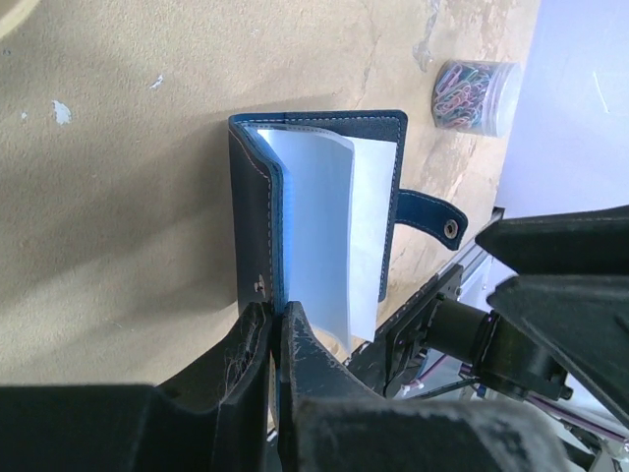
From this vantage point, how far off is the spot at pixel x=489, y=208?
25.9 inches
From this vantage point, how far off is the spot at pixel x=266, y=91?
7.9 inches
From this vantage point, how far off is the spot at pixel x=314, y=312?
6.8 inches
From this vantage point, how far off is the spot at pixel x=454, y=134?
17.0 inches
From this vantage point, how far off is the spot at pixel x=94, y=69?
5.3 inches
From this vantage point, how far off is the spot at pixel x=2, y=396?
1.2 inches
